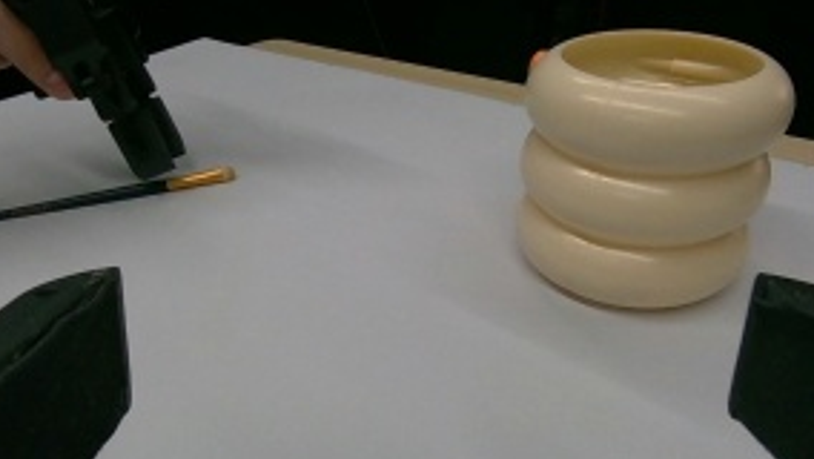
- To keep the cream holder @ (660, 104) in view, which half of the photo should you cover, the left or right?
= left
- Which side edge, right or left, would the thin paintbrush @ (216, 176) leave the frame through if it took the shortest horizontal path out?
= left
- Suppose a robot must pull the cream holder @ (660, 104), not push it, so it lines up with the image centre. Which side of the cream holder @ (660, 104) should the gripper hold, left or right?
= left
